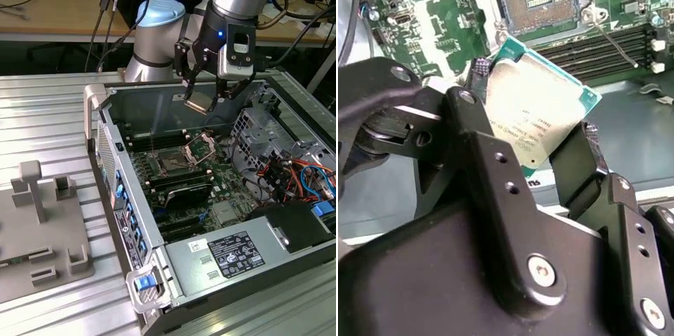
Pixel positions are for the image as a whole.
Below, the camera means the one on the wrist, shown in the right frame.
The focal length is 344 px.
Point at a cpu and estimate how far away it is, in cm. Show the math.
Location: (533, 111)
Edges: (479, 59), (565, 138)
Apparent span = √((565 − 479)² + (138 − 59)²) = 117 px
Physical span ≈ 5.2 cm
Depth = focal length × physical span ÷ apparent span = 344 × 5.2 ÷ 117 = 15.3 cm
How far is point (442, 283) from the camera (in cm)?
6.3
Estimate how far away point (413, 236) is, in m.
0.07
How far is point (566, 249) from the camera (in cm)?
8.7
